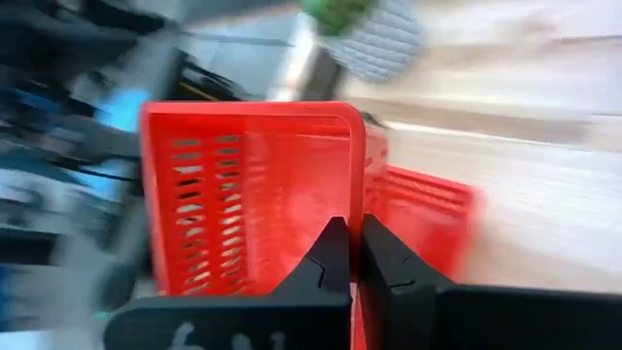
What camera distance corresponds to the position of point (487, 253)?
367 mm

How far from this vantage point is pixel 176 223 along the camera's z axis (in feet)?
0.535

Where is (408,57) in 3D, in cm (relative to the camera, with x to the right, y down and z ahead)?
(15.6, -18.9, 50.2)

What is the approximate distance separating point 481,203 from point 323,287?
38.6 centimetres

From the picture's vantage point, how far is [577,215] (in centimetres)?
32.5

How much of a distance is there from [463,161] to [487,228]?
0.092m

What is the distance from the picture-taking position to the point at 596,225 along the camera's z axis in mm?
313

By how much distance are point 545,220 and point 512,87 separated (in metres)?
0.173

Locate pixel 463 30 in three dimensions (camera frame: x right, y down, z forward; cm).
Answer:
(22.8, -21.8, 46.8)

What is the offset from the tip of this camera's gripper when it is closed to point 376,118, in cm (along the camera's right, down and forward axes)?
(9.8, -11.5, 41.6)

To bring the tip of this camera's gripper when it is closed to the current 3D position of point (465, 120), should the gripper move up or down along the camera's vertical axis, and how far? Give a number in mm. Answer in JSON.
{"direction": "up", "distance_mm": 95}

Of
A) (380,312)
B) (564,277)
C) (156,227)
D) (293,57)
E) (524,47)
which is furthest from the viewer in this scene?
(293,57)

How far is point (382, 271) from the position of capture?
67mm

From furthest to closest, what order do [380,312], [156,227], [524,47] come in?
[524,47]
[156,227]
[380,312]

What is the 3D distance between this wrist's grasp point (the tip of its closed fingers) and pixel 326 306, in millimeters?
75

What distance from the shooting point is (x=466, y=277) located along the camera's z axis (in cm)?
37.3

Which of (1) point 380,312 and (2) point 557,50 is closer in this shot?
(1) point 380,312

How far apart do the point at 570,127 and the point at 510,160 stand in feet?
0.221

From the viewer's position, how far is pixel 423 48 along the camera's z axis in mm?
505

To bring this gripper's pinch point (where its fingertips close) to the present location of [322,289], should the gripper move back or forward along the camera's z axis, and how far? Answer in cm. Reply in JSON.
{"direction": "back", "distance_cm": 4.9}

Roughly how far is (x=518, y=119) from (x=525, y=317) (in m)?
0.432

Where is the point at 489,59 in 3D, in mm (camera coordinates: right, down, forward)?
(246, -160, 431)

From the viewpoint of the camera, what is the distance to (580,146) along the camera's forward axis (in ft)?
1.114

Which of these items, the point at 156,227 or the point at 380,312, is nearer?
the point at 380,312

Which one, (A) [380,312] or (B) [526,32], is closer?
(A) [380,312]

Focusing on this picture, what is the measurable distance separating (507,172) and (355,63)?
27.2 cm

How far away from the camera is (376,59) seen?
0.483 m
